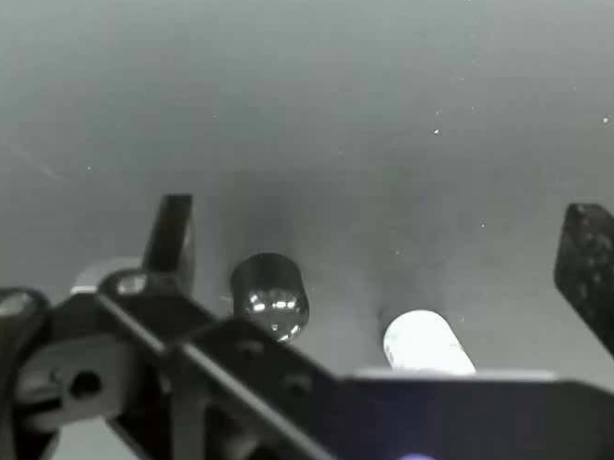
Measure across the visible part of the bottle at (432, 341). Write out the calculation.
Real size ≈ 5.7 cm
Edge pixels: (383, 337), (460, 344)
Apparent size = √((460 - 383)² + (344 - 337)²) = 77 px
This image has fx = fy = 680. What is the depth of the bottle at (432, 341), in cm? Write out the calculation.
Distance from the camera = focal length × real size / apparent size = 680 × 5.7 / 77 = 50.3 cm
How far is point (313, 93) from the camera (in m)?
0.454
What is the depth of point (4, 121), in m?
0.441
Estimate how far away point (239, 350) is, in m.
0.092
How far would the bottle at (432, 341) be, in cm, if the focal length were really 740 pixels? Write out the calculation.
Distance from the camera = focal length × real size / apparent size = 740 × 5.7 / 77 = 54.8 cm
